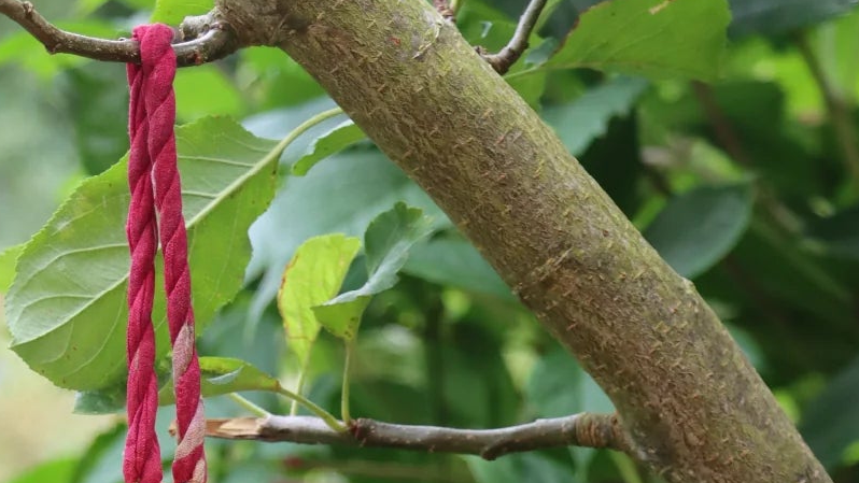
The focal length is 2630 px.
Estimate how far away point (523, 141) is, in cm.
72.8
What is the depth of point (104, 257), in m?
0.795
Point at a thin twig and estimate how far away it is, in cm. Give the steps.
Location: (431, 437)
Opposite edges: (208, 430), (628, 437)
Apparent size = sqrt((628 - 208)^2 + (437 - 430)^2) = 420 px
True size ≈ 12.4 cm
Depth = focal length * true size / apparent size = 2630 * 12.4 / 420 = 77.6 cm
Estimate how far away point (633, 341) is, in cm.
73.2
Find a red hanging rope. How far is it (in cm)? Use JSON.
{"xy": [143, 275], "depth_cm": 77.8}
